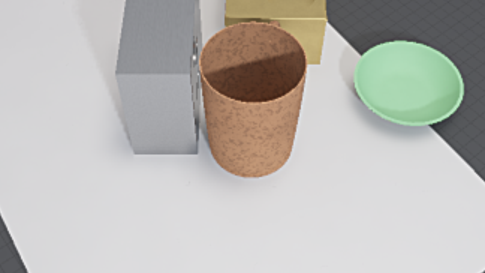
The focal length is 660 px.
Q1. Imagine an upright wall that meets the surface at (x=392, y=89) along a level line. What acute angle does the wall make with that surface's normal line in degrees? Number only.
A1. 0

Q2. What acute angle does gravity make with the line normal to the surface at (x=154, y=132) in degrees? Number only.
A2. 90

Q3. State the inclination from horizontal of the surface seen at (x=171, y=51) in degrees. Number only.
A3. 0

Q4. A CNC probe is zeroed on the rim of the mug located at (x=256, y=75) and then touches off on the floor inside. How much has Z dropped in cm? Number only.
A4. 11.1

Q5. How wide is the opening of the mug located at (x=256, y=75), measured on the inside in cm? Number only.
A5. 8.6

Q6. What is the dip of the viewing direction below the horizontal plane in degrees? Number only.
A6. 55

